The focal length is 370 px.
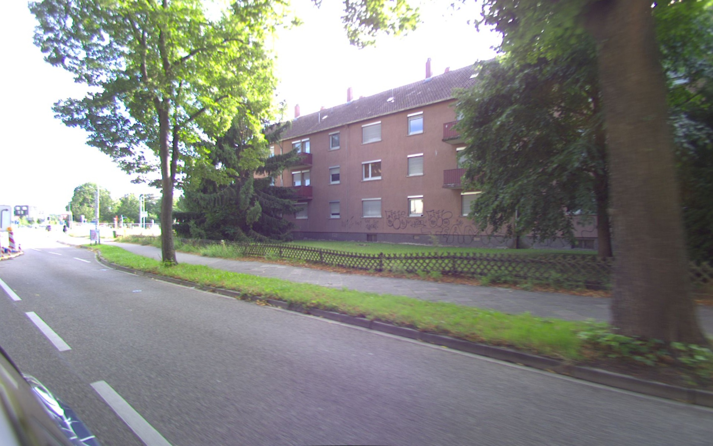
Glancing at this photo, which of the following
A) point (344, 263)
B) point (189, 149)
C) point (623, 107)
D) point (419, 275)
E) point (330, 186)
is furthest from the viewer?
point (330, 186)

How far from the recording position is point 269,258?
48.6ft

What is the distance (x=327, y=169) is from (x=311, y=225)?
5.02 m

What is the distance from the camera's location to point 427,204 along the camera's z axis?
24.5 meters

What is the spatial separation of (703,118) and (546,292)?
5.64 meters

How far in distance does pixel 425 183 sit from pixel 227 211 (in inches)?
532

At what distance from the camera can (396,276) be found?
10.3 meters

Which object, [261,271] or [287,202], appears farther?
[287,202]

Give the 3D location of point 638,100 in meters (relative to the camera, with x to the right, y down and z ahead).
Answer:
(3.04, -1.24, 3.92)

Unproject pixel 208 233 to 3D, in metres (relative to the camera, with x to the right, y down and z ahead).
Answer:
(-9.78, 0.80, 25.36)

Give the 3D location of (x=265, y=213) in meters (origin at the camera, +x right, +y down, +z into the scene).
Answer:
(-6.23, -0.54, 26.95)

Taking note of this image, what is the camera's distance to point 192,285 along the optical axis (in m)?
9.84

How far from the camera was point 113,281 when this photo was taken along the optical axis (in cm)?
1155

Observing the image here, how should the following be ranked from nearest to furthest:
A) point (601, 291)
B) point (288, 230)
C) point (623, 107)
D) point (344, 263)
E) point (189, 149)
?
point (623, 107) → point (601, 291) → point (344, 263) → point (189, 149) → point (288, 230)

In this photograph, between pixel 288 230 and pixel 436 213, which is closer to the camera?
pixel 436 213

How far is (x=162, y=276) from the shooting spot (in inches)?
452

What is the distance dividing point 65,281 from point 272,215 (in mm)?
16127

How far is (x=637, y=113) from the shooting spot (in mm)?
3892

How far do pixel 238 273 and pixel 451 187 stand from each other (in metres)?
14.4

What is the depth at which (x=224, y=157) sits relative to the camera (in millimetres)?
24146

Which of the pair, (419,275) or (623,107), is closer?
(623,107)

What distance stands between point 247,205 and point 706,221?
21818 mm

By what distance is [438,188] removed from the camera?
23.9 m
